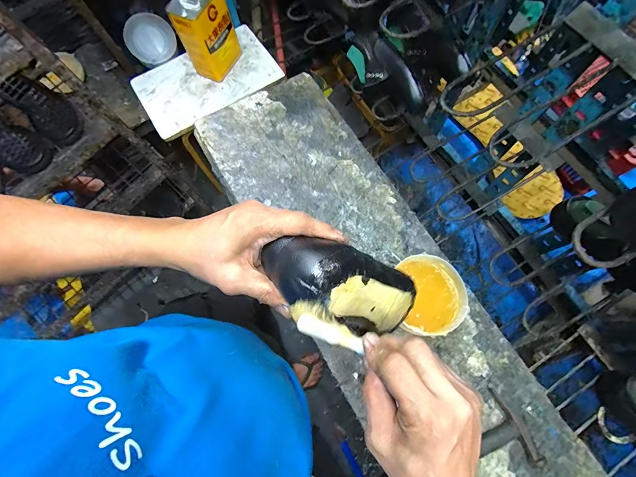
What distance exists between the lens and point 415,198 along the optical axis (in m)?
1.502

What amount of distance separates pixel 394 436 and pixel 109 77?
1.542 meters

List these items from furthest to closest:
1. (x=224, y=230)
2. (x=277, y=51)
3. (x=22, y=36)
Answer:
(x=277, y=51), (x=22, y=36), (x=224, y=230)

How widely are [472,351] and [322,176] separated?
0.497 meters

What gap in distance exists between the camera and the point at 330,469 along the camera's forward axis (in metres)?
1.143

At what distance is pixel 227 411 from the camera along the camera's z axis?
0.939 feet

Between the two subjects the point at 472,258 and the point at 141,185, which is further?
the point at 472,258

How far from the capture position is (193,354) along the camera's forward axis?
1.051 feet

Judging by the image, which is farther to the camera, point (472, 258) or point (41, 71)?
point (472, 258)

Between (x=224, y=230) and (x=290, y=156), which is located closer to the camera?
(x=224, y=230)

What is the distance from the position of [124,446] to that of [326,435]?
3.840 ft

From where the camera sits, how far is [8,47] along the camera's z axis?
0.544 metres

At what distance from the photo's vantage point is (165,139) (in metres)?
1.023

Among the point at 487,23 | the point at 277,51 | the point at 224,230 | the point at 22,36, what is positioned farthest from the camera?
the point at 277,51

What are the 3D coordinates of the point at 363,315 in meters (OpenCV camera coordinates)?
(0.051, 0.085, 0.348)

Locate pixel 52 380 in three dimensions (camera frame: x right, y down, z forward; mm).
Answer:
(-167, 89, 197)

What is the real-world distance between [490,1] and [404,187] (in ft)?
2.830

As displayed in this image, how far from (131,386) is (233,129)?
0.701m

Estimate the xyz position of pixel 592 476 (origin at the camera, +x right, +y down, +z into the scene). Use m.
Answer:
(0.495, 0.429, 0.564)

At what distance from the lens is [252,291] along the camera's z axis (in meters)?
0.296

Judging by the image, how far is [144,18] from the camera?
3.407 ft

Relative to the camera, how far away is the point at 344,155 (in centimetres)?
77.4

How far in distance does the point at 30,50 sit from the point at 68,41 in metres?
1.015
